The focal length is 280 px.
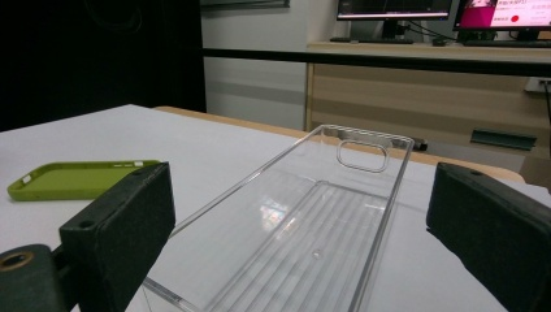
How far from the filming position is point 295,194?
0.296 metres

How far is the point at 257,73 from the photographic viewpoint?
5.486ft

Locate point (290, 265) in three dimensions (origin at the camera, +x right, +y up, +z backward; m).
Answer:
(0.012, -0.086, -0.220)

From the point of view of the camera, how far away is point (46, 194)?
30.2 cm

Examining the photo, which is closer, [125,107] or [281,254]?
[281,254]

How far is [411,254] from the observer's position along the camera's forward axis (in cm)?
23.2

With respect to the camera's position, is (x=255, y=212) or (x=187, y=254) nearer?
(x=187, y=254)

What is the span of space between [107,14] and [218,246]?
157.9cm

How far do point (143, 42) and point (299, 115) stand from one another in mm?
931

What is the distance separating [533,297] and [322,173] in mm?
278

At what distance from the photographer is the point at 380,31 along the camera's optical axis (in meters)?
1.835

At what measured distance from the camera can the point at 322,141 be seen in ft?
1.062

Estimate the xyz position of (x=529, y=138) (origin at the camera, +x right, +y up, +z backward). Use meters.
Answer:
(1.044, 0.070, -1.147)

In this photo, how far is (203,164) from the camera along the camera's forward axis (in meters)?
0.396

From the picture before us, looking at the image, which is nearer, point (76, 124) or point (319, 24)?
point (76, 124)

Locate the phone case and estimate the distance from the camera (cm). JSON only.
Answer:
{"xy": [79, 177], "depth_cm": 34.9}

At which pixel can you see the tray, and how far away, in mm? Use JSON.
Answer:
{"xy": [306, 228], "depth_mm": 263}

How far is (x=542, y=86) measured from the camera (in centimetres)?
105.5

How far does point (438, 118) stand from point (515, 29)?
1.797 feet
